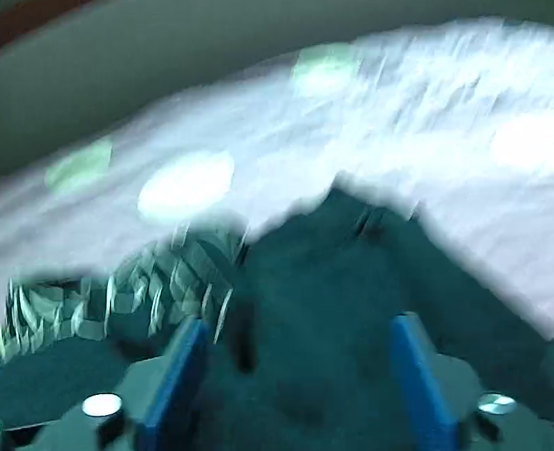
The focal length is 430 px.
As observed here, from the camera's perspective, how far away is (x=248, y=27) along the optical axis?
703 mm

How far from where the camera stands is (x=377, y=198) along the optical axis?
1.057ft

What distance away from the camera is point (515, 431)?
0.213 ft

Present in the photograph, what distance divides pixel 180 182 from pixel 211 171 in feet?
0.116

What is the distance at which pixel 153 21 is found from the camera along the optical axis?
66.0 centimetres

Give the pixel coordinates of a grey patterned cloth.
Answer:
[136, 295]

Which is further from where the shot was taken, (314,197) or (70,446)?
(314,197)

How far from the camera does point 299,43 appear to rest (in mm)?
735

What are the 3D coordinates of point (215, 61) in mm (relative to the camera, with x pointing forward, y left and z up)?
(716, 112, 291)

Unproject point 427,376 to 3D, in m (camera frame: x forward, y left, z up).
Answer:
(0.087, -0.033, -0.034)

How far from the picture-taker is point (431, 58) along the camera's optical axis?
54.4 centimetres

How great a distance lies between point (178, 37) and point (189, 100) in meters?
0.163

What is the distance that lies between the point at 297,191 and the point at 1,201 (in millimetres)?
471

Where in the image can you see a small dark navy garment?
(316, 392)

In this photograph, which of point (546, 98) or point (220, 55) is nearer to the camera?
point (546, 98)

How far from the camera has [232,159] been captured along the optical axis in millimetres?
455

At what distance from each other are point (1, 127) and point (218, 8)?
1.508 ft

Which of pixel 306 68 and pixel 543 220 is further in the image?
pixel 306 68

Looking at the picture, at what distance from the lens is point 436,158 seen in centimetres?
35.5
